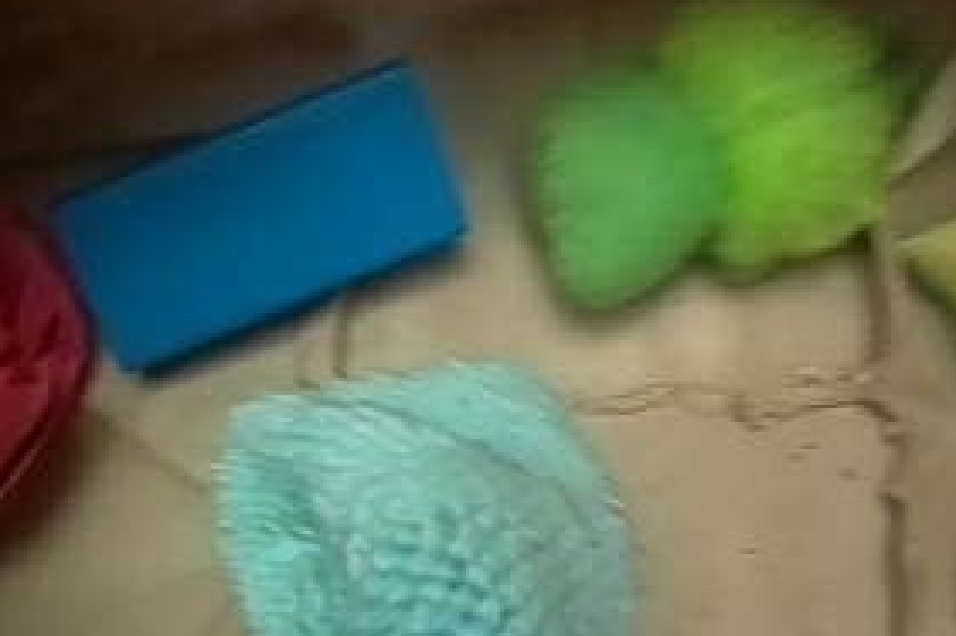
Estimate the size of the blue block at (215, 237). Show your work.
Physical span ≈ 6.3 cm
Opposite edges: (82, 293), (437, 145)
Span in the image = √((437 − 82)² + (293 − 145)²) = 385 px
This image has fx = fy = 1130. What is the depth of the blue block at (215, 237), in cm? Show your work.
Depth = focal length × physical span / span in the image = 1130 × 6.3 / 385 = 18.5 cm
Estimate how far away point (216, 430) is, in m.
0.202
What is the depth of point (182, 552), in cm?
20.0
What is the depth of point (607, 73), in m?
0.183
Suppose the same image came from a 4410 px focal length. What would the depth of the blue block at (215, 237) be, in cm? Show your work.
Depth = focal length × physical span / span in the image = 4410 × 6.3 / 385 = 72.2 cm
